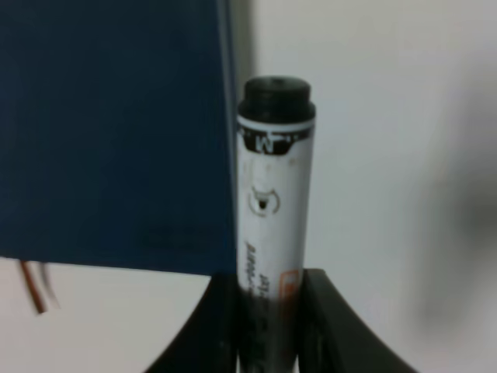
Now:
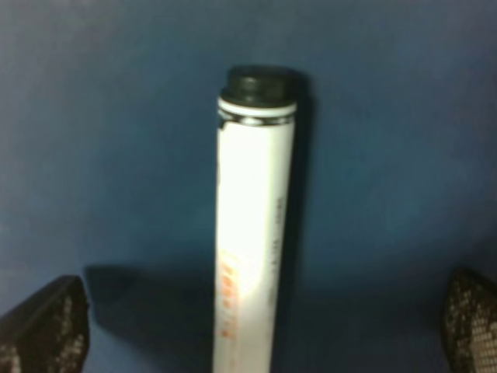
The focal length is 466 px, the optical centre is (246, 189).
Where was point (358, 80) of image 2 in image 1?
out of view
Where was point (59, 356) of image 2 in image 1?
on the gripper
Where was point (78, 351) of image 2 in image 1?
on the gripper
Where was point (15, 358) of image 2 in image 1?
on the gripper
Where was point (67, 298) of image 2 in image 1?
on the gripper
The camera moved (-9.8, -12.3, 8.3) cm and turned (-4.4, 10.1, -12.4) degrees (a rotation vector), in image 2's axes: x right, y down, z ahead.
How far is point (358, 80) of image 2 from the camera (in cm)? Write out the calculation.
Match in image 1: out of view, so can't triangulate
Depth ≈ 9.9 cm
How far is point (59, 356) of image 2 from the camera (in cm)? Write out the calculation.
Match in image 1: it moves with the camera, so can't triangulate
Depth ≈ 10.3 cm
